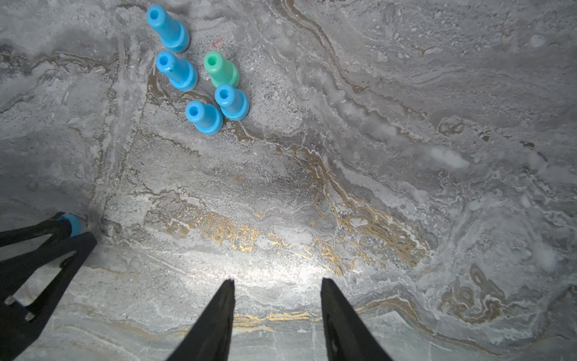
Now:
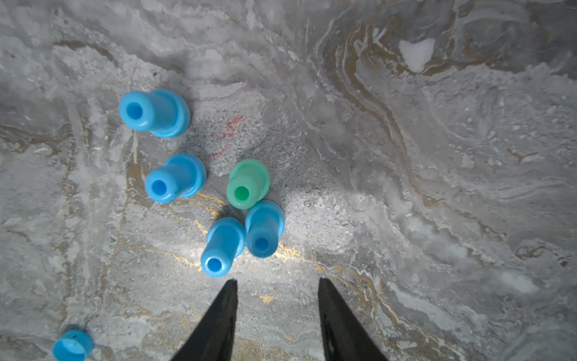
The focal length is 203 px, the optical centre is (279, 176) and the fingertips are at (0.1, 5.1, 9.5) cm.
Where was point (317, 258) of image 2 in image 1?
[276, 140]
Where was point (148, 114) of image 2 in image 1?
[161, 17]
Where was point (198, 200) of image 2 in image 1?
[192, 98]
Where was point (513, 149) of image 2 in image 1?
[415, 45]
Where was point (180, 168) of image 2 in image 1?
[179, 69]
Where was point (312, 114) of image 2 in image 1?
[267, 33]
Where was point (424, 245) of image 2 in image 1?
[359, 126]
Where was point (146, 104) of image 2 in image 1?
[161, 11]
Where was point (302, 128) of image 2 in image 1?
[261, 42]
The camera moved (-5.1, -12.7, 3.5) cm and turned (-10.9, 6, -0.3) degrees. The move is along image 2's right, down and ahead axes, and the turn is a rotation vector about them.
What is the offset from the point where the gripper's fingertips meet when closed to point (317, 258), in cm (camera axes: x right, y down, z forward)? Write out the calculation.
In image 1: (276, 140)
Lens distortion: small
With the camera's turn undone = (276, 140) rotated by (10.9, -6, 0.3) degrees = (254, 98)
Disparity in y = 98 - 258 = -160 px
Pixels from centre = 98 - 176 = -78 px
Depth = (focal length * move down - pixels from centre * move ahead) / disparity = (203 * (-12.7) - (-78) * 3.5) / (-160) = (-2578.1 - (-273)) / (-160) = -2305.1 / (-160) = 14.4 cm
Right of the camera ~ 2.7 cm
Down from the camera ~ 5.4 cm
From the fingertips = (right, down, depth) - fingertips = (2.7, 5.4, 14.4) - (0.1, 5.1, 9.5) = (2.6, 0.3, 4.9) cm
Would the fingertips close on that exact spot? no
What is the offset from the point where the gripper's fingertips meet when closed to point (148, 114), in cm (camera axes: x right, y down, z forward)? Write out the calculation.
In image 1: (161, 17)
Lens distortion: small, but non-square pixels can throw off triangulation
Depth ~ 9.7 cm
Right of the camera ~ -6.3 cm
Down from the camera ~ -2.8 cm
From the fingertips = (right, down, depth) - fingertips = (-6.3, -2.8, 9.7) - (0.1, 5.1, 9.5) = (-6.4, -7.9, 0.2) cm
Would the fingertips close on that exact spot? no
